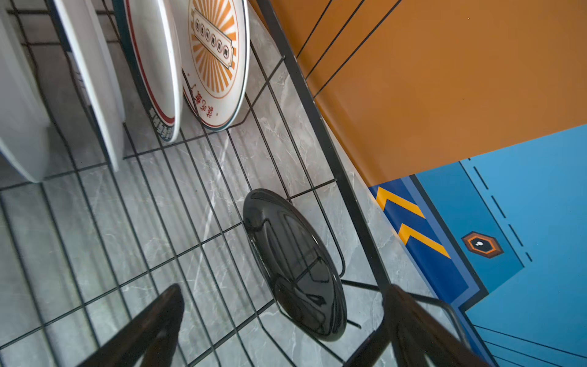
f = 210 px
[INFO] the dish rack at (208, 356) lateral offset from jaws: left 0.086 meters
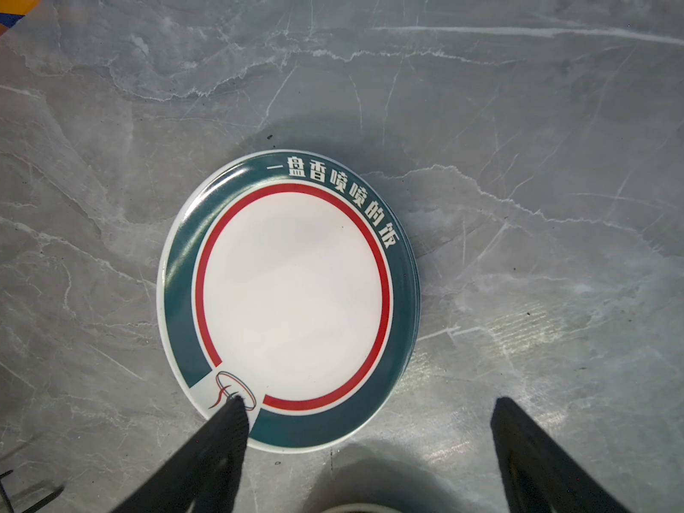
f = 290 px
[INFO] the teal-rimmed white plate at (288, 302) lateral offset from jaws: left 0.060 meters
